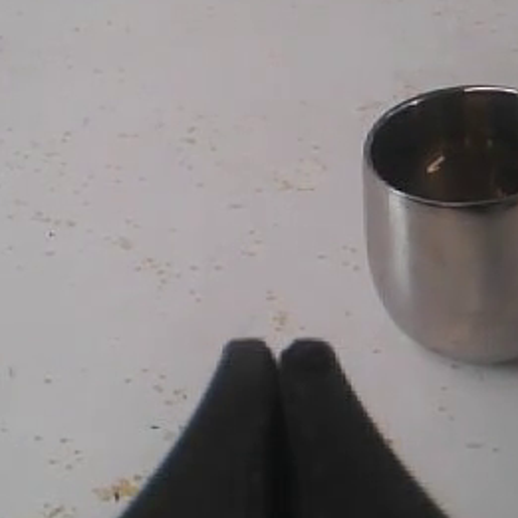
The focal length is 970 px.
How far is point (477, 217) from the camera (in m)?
0.282
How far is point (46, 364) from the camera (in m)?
0.359
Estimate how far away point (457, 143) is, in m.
0.340
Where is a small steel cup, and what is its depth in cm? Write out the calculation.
Pixel: (471, 284)
Edges: (466, 88), (489, 361)
Span in pixels = √((489 - 466)² + (361 - 88)²) = 274 px
Physical span ≈ 9.0 cm
Depth = focal length · physical span / span in pixels = 970 · 9.0 / 274 = 31.9 cm
